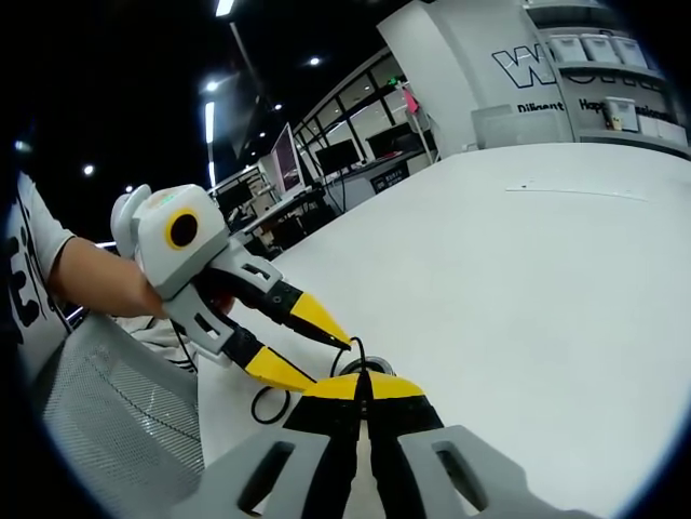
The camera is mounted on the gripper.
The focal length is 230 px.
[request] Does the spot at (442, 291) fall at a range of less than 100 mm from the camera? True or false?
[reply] false
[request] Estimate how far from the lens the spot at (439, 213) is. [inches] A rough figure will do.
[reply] 15 in
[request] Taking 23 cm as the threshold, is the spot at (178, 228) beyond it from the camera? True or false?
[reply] false
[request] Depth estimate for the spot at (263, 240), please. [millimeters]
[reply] 3715 mm
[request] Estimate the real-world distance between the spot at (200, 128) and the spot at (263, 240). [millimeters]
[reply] 2276 mm
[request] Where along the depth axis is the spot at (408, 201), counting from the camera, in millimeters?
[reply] 508 mm
